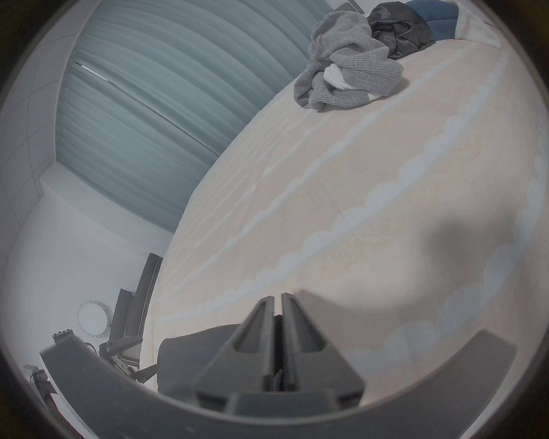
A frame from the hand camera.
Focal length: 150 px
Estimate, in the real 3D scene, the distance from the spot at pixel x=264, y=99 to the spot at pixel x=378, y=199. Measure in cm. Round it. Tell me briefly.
approx 140 cm
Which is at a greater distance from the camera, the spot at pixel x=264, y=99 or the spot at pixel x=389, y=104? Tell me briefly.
Looks like the spot at pixel x=264, y=99.
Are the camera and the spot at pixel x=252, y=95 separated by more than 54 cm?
Yes.
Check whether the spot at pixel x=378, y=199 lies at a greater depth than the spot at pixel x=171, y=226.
No.
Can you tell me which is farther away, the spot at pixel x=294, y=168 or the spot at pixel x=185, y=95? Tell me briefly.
The spot at pixel x=185, y=95 lies farther out.
